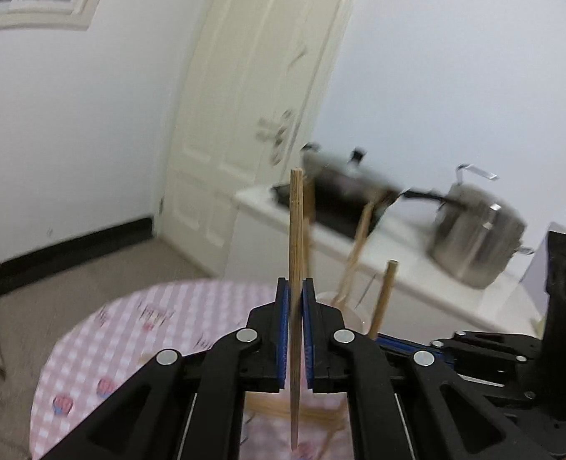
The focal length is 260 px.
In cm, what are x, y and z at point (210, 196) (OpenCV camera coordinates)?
(-39.4, -17.8, 136.2)

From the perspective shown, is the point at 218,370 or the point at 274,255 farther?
the point at 274,255

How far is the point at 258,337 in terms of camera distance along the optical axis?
0.263 ft

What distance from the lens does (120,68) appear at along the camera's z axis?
0.950 m

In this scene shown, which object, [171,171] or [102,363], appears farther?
[171,171]

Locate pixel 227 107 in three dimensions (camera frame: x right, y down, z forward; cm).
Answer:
(-28.3, -60.7, 116.8)

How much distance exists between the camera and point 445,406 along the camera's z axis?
0.043 m

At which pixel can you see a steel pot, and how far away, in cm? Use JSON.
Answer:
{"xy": [477, 236], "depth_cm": 50.6}

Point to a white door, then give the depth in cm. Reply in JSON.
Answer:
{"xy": [248, 110], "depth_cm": 111.6}

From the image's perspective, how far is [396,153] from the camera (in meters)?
0.866

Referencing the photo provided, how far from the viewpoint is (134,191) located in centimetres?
144.1

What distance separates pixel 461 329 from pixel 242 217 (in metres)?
0.595

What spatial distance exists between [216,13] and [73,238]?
5.026ft

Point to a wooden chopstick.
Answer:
(295,231)

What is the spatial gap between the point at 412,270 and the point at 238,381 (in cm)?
58.3

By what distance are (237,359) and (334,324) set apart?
37mm

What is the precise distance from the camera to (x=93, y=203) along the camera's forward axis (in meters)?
1.211

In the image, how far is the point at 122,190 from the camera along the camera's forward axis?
1.357m

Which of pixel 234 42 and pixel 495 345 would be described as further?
pixel 234 42

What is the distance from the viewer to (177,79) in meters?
1.259
